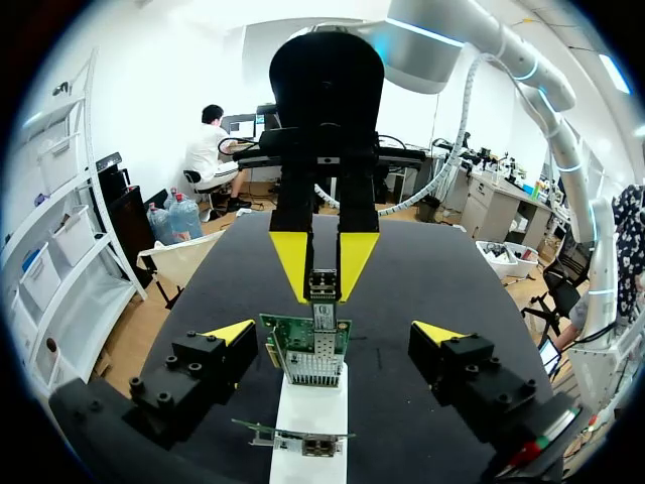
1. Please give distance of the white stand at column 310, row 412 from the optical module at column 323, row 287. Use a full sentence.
The Euclidean distance from the white stand at column 310, row 412 to the optical module at column 323, row 287 measures 6.9 inches.
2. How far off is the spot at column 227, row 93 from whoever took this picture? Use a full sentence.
The spot at column 227, row 93 sits 85.3 inches from the camera.
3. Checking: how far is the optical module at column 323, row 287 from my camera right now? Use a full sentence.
The z-distance from the camera to the optical module at column 323, row 287 is 5.1 inches.
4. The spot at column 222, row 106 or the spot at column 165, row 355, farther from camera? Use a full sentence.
Out of the spot at column 222, row 106 and the spot at column 165, row 355, the one further from the camera is the spot at column 222, row 106.
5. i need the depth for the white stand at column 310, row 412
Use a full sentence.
The distance from the camera to the white stand at column 310, row 412 is 7.3 inches.
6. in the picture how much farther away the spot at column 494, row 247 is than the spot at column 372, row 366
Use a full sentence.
Relative to the camera, the spot at column 494, row 247 is deeper than the spot at column 372, row 366 by 50.7 inches.
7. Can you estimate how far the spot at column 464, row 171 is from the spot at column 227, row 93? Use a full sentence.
The vector from the spot at column 227, row 93 to the spot at column 464, row 171 has a length of 126.1 inches.
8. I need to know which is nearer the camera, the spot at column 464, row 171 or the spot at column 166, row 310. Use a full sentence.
Between the spot at column 166, row 310 and the spot at column 464, row 171, the nearer to the camera turns out to be the spot at column 166, row 310.
